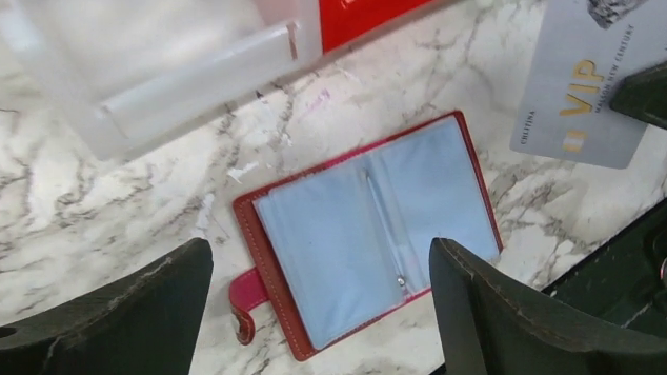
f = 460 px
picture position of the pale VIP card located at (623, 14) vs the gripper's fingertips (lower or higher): higher
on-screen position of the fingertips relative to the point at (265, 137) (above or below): below
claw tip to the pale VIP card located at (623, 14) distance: 15 cm
